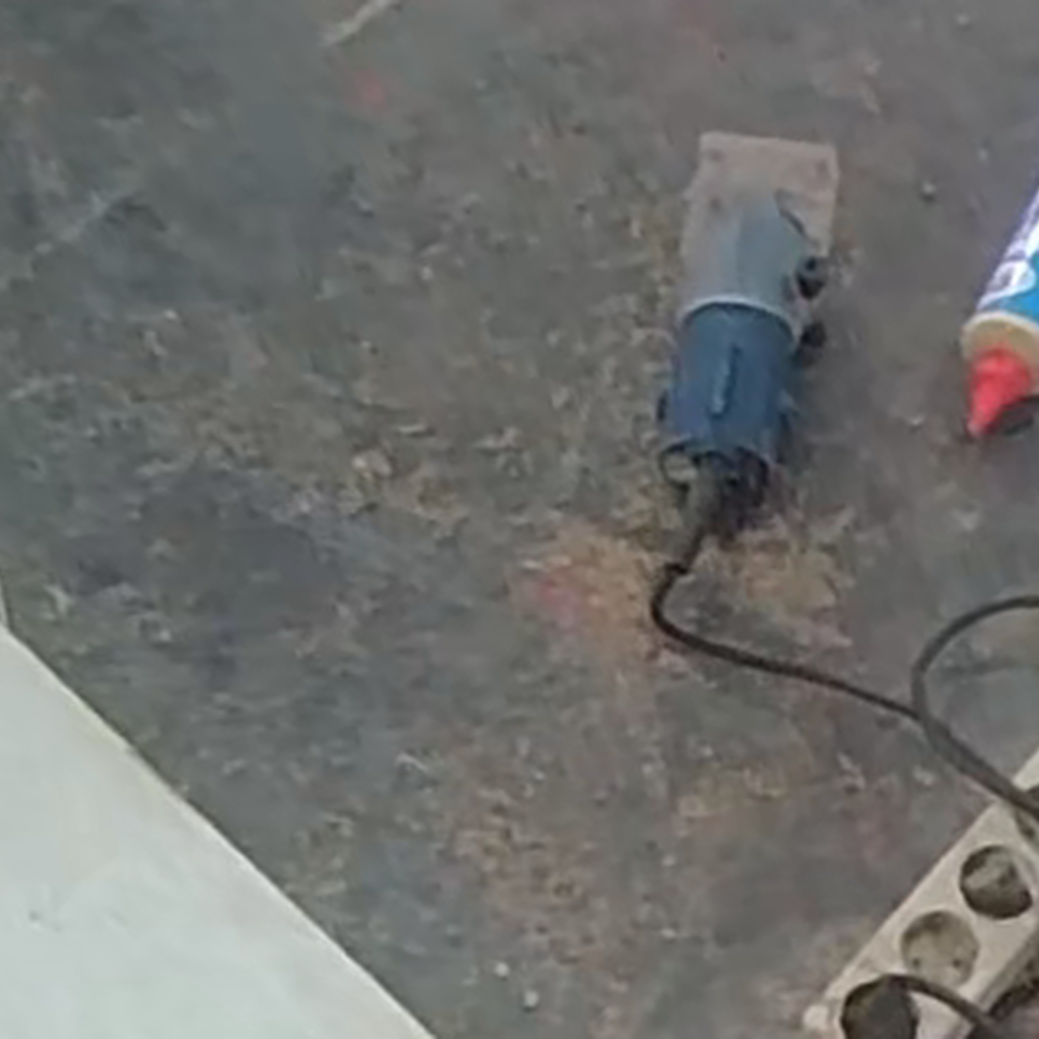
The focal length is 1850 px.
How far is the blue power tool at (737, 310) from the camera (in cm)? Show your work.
Opposite edges: (771, 136), (716, 533)
True size across the view ≈ 23.2 cm
Size in pixels = √((771 − 716)² + (533 − 136)²) = 401 px
Depth = focal length × true size ÷ size in pixels = 1850 × 23.2 ÷ 401 = 107.0 cm
